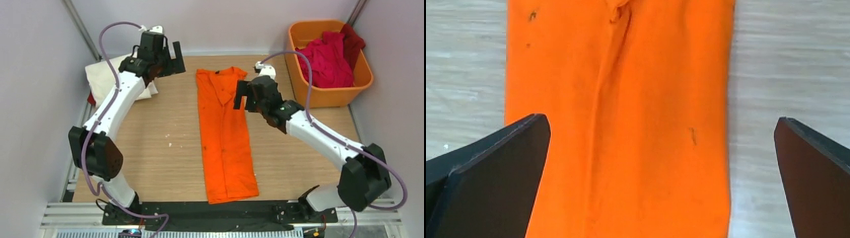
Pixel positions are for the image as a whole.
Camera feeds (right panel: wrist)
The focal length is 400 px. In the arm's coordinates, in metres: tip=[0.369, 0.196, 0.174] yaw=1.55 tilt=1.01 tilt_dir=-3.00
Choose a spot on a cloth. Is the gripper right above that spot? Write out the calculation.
Cloth: at (623, 91)
Where the gripper would land: (712, 127)
Gap right in the picture ≈ -0.070 m
Gap up in the picture ≈ 0.027 m
Picture right, in the arm's axes = (cos(yaw), sin(yaw)) = (cos(1.55), sin(1.55)) = (0.021, 1.000)
Picture up, in the arm's axes = (-sin(yaw), cos(yaw)) = (-1.000, 0.021)
Move = gap right × picture right + gap up × picture up = -0.070 × (0.021, 1.000) + 0.027 × (-1.000, 0.021) = (-0.028, -0.069) m
Target = tip + move = (0.369, 0.196) + (-0.028, -0.069) = (0.341, 0.127) m
Length of the move = √((-0.028)² + (-0.069)²) = 0.074 m
Lined up (within 0.02 m)? 0.074 ≥ 0.02, so no
